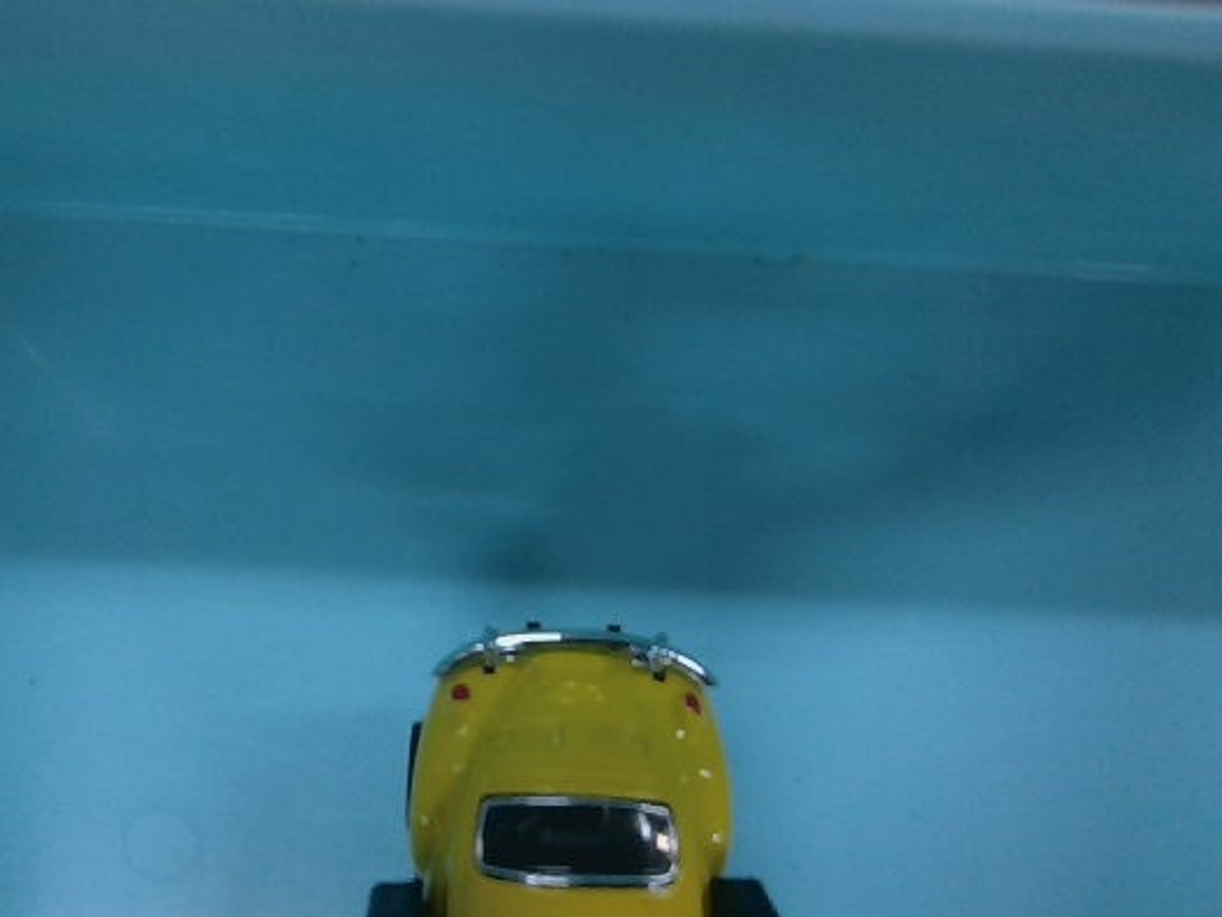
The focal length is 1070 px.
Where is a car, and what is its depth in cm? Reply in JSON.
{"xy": [575, 871], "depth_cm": 13.7}
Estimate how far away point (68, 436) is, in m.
0.184
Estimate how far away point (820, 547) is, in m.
0.189
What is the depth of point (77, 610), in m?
0.191
